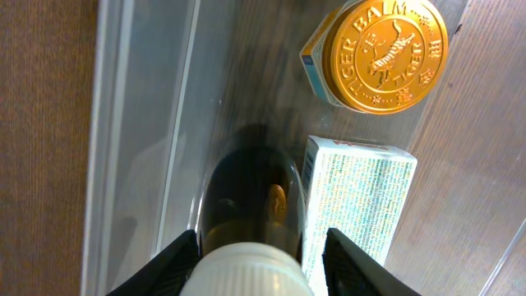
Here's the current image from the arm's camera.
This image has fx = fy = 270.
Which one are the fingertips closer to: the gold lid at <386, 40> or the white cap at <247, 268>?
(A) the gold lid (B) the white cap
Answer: B
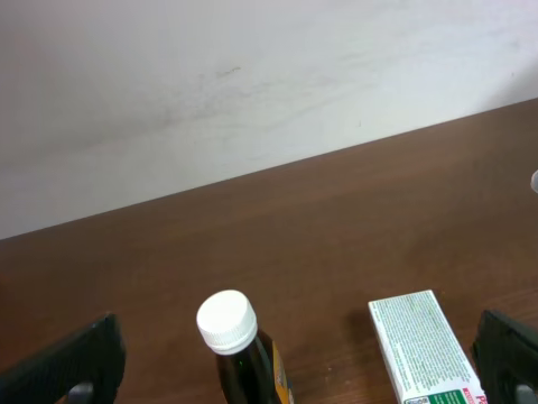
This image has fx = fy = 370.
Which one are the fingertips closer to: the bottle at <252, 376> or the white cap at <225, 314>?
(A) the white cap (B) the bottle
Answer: A
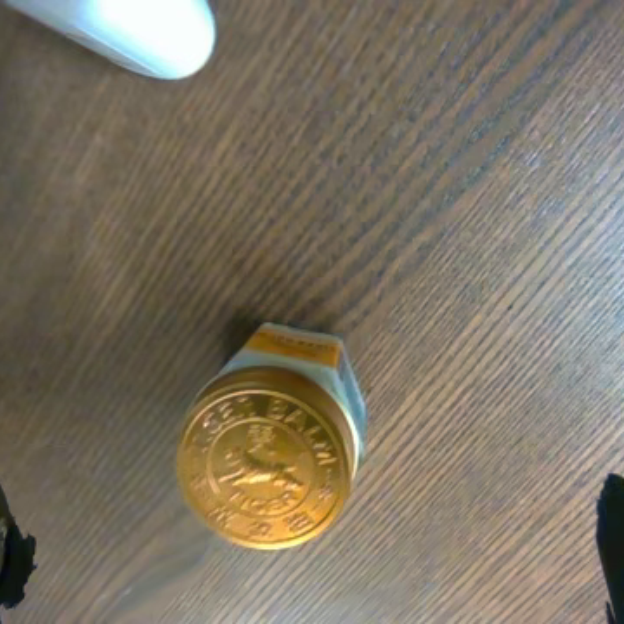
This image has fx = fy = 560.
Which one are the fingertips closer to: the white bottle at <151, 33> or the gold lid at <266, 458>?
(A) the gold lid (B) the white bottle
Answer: A
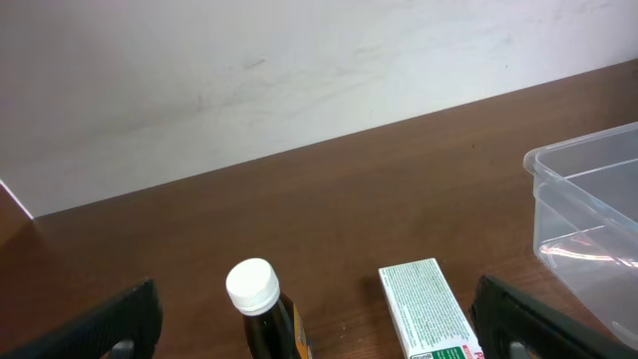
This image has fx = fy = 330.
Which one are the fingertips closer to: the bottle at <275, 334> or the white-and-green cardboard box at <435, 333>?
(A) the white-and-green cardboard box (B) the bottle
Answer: B
